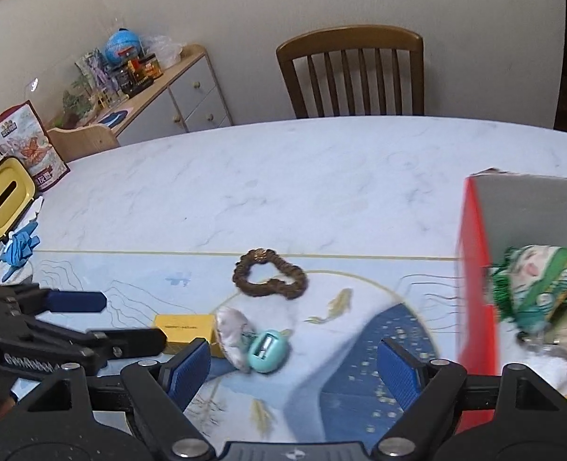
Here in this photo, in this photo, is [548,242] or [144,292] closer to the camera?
[548,242]

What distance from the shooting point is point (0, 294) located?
0.197m

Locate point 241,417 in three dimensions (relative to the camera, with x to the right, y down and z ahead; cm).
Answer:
(-3.7, 15.7, 26.7)

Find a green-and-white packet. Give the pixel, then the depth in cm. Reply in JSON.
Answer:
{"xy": [538, 276], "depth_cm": 23.0}

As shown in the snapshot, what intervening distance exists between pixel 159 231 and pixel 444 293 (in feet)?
1.229

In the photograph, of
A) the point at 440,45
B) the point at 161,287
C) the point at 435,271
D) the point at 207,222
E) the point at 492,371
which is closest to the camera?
the point at 492,371

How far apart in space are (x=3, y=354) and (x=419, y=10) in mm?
1227

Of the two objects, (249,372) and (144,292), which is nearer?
(249,372)

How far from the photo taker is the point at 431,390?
7.2 cm

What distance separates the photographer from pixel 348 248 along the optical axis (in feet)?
1.216

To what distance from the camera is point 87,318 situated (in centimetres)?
39.5

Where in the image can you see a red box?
(476, 304)

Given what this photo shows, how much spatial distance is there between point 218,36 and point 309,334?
116.3 centimetres

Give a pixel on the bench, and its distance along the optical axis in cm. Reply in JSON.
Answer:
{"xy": [298, 172], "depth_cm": 49.0}

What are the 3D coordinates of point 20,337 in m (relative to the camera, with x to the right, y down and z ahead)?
(-0.131, 0.049, 0.132)

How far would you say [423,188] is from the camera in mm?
407

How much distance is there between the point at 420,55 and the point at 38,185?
42.65 inches

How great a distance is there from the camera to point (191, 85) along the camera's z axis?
109.1 cm

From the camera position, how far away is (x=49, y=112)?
0.817m

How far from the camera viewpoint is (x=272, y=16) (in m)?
1.032
